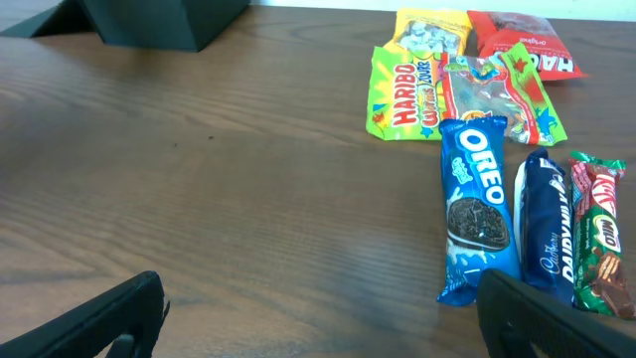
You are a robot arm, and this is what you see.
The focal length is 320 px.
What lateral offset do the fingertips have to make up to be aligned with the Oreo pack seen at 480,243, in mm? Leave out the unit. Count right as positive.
101
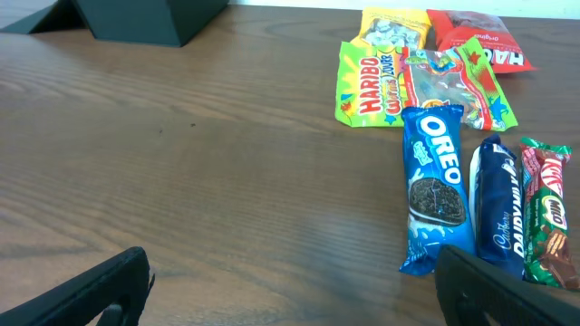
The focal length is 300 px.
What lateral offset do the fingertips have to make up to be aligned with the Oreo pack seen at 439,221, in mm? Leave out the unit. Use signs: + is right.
102
